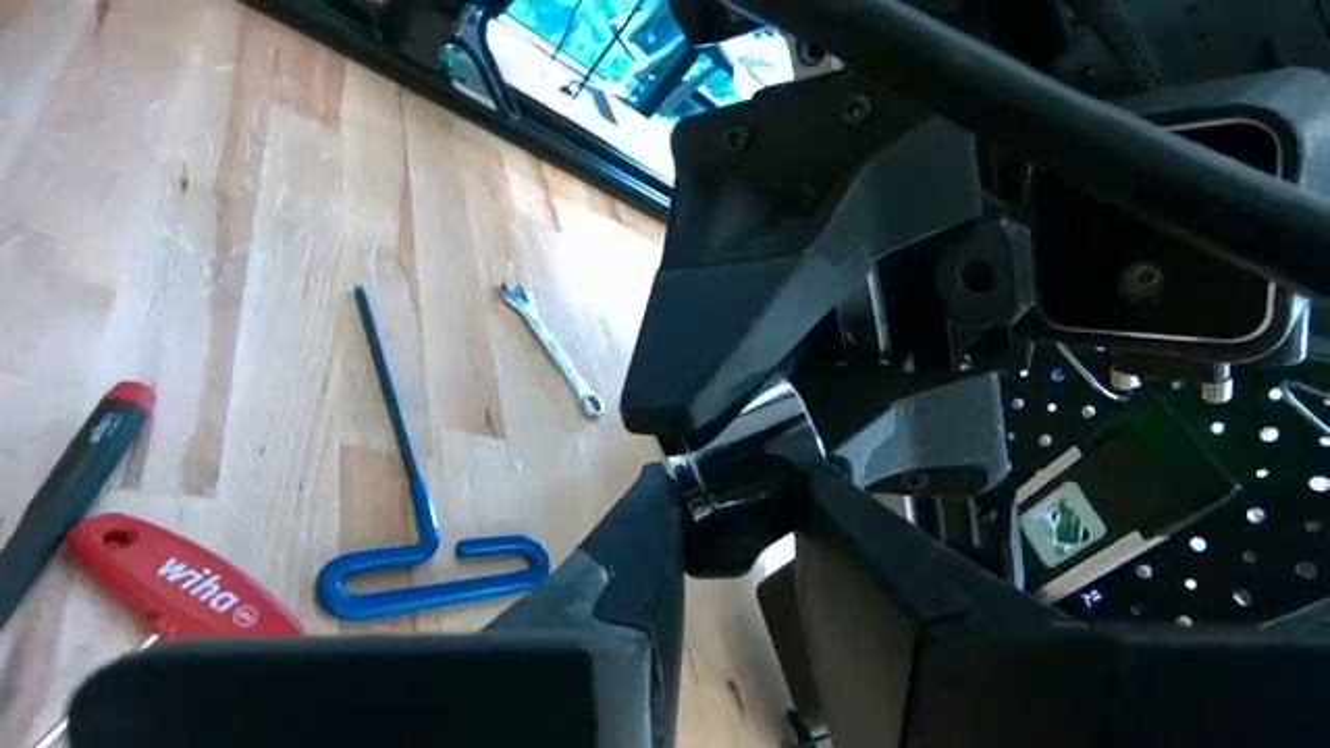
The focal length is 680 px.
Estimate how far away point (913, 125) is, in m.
0.11
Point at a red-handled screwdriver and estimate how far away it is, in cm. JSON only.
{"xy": [156, 578], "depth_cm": 20.3}
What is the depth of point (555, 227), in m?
0.55
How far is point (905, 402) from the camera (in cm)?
12.9
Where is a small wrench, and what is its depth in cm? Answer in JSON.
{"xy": [549, 345], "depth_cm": 43.4}
